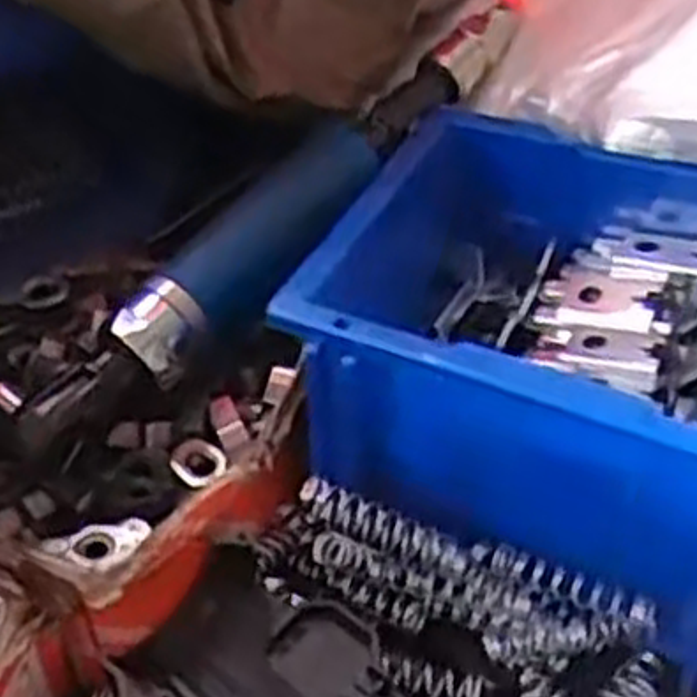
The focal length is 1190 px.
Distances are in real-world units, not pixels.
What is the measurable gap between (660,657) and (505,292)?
6.04 inches

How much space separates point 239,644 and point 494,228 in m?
0.204

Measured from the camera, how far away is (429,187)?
484 mm

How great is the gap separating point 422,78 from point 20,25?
0.182 meters

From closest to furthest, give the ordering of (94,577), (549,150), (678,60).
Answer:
1. (94,577)
2. (678,60)
3. (549,150)

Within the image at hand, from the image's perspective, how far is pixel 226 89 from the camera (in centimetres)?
54.7

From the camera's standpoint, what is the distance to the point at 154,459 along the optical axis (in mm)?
425

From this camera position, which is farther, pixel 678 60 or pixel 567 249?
pixel 567 249

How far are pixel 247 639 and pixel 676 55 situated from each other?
24.0 centimetres

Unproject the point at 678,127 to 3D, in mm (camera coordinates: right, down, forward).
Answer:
(111, -74, 416)

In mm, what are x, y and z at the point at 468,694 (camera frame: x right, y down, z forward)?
(39, 113, 386)

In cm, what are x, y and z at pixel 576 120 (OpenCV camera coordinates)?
(8.1, -8.1, 44.0)

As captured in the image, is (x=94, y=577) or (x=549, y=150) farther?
(x=549, y=150)

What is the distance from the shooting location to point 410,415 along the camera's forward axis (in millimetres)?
377

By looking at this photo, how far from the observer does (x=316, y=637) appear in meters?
0.383

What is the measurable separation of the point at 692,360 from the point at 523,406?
0.276 ft

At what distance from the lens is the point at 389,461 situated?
0.391m

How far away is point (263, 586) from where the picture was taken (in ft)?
1.294

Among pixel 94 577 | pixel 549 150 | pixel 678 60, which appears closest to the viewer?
pixel 94 577

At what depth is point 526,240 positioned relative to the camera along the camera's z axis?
0.488m

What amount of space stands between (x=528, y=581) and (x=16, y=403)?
0.187 meters

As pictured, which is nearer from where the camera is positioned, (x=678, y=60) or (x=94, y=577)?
(x=94, y=577)

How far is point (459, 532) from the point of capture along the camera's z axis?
0.402 meters
